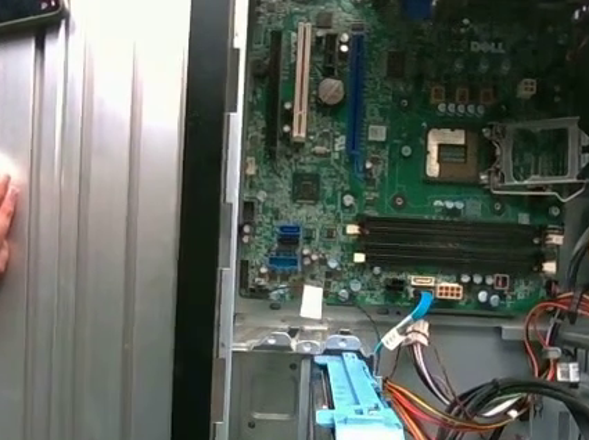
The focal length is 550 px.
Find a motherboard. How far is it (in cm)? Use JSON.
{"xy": [415, 140], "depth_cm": 41.7}
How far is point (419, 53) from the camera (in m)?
0.42
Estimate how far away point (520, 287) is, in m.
0.42
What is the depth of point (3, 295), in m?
0.44
